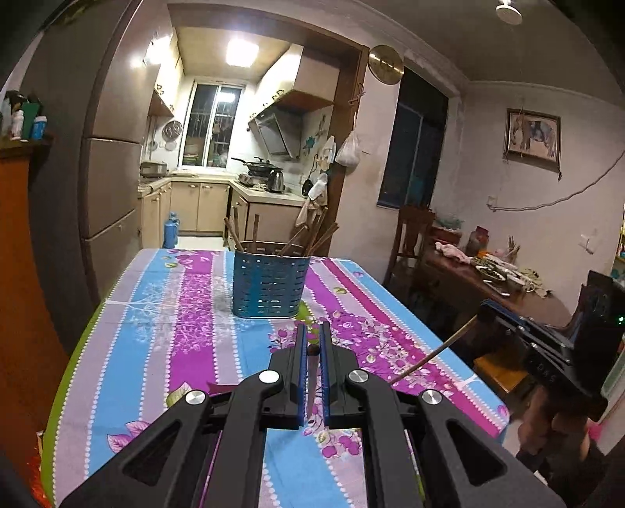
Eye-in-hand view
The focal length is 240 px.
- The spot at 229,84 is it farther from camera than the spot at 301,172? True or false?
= true
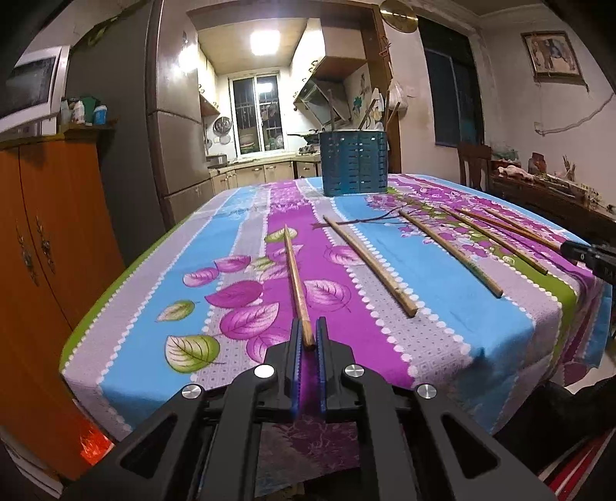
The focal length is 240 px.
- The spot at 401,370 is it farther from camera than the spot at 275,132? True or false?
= false
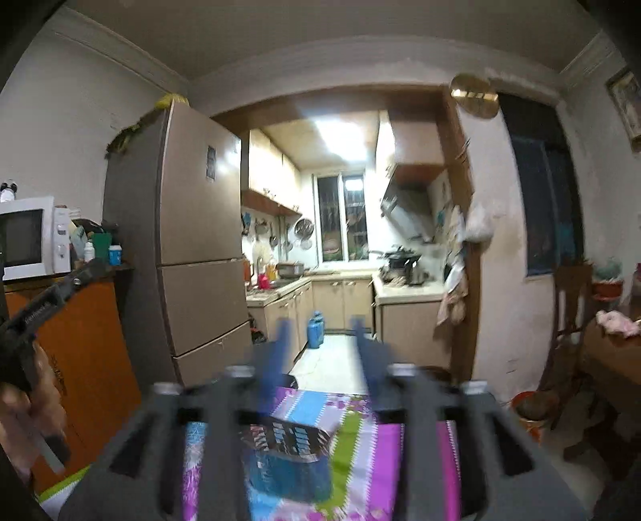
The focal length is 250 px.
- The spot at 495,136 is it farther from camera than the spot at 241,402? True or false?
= true
